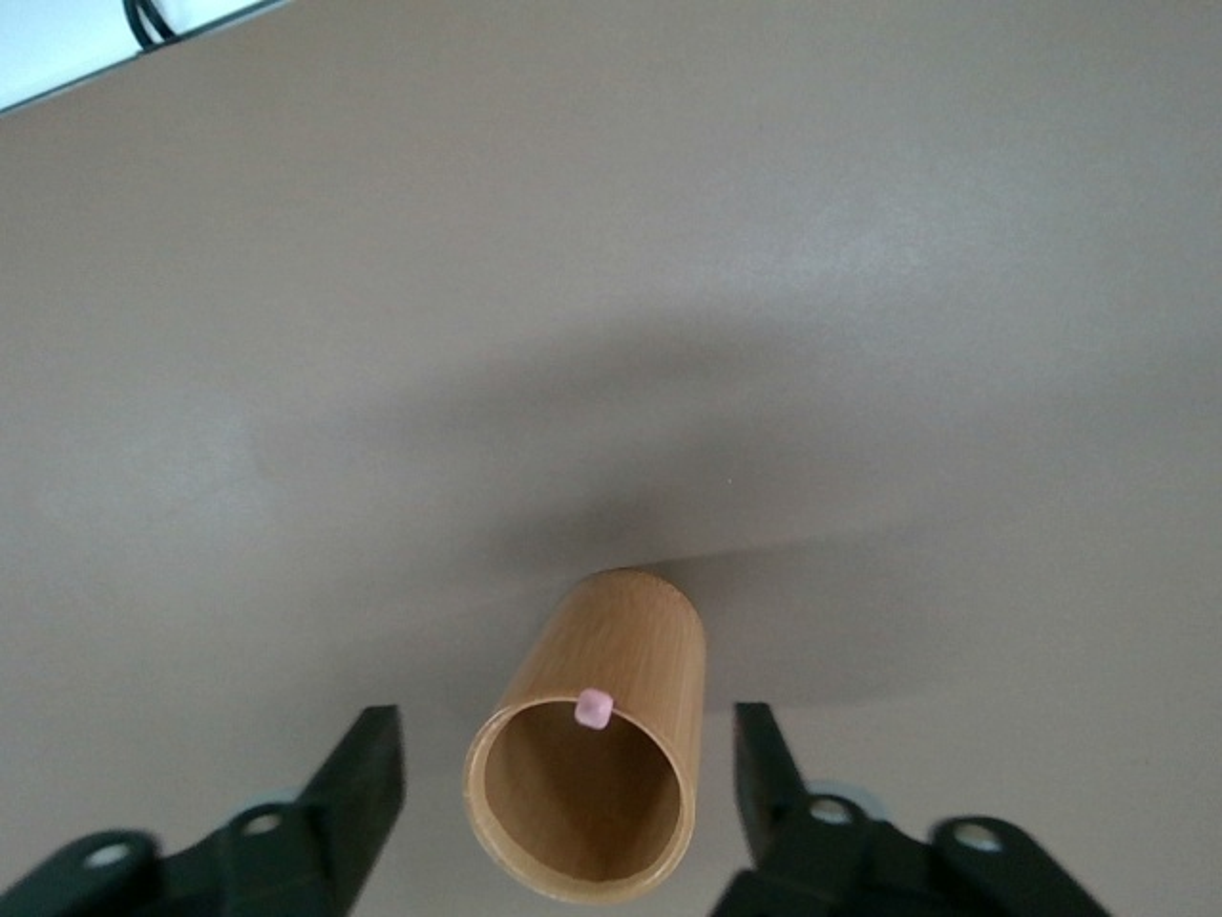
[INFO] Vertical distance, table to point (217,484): 0.0 cm
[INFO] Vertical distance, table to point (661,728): 12.2 cm
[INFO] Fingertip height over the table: 20.7 cm
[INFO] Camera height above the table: 35.3 cm
